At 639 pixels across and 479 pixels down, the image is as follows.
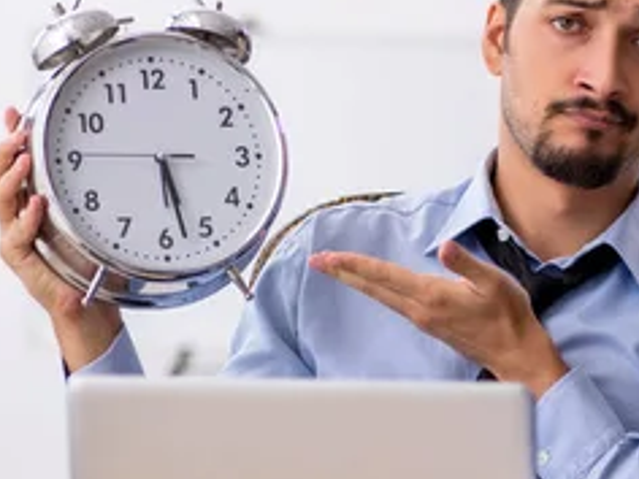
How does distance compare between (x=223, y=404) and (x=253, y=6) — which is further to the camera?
(x=253, y=6)

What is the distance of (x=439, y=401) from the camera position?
143cm

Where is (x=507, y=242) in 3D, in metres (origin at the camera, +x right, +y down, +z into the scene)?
(0.19, 0.00, 2.27)

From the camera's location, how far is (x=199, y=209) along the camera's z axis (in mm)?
1719

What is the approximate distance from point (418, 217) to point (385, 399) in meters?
0.94

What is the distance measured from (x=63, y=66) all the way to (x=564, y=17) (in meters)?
0.63

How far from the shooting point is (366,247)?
2.34 m

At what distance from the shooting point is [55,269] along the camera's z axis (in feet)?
5.72

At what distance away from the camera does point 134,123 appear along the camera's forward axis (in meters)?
1.73

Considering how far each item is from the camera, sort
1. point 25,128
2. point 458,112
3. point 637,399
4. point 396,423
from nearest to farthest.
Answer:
1. point 396,423
2. point 25,128
3. point 637,399
4. point 458,112

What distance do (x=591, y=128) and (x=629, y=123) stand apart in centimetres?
4

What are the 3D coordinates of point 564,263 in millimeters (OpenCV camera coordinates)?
(243, 24, 2237)

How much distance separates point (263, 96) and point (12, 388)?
3054 millimetres

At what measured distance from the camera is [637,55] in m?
2.14

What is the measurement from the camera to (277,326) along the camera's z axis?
7.46ft

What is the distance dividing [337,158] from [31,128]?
2.85 metres

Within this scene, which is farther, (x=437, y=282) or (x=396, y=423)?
(x=437, y=282)

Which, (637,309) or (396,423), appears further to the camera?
(637,309)

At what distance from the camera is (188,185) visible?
1725 millimetres

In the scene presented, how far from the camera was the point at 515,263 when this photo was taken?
7.44 ft

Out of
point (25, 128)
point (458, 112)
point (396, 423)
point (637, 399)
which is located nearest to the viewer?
point (396, 423)

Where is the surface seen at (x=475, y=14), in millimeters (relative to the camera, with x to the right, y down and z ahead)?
(321, -463, 4633)

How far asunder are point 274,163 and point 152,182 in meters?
0.10
